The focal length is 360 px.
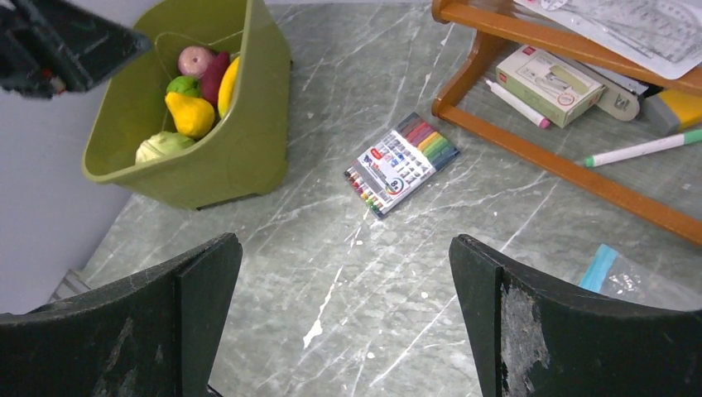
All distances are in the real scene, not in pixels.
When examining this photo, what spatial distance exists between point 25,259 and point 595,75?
918 millimetres

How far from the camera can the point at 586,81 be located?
0.408 m

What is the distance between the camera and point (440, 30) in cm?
59.7

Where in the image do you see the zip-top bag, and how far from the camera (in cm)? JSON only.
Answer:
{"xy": [641, 282], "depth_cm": 35.3}

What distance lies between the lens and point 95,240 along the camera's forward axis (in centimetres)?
70.9

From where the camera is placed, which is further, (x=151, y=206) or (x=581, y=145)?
(x=151, y=206)

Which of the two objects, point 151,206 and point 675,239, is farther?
point 151,206

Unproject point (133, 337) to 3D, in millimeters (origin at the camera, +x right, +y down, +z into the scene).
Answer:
(-49, 31, 78)

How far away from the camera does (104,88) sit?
65.4cm

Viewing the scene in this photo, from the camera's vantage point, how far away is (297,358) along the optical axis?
451mm

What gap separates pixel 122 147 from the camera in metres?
0.584

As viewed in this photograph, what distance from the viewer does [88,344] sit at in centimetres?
6.6

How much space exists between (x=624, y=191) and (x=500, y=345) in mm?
373

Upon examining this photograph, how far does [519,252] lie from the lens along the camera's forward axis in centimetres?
40.8

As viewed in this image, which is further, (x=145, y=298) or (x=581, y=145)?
(x=581, y=145)

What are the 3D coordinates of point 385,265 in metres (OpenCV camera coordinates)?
(0.036, 0.088, 0.461)

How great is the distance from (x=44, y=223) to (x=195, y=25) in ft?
1.494

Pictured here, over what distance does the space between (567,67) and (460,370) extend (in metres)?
0.370
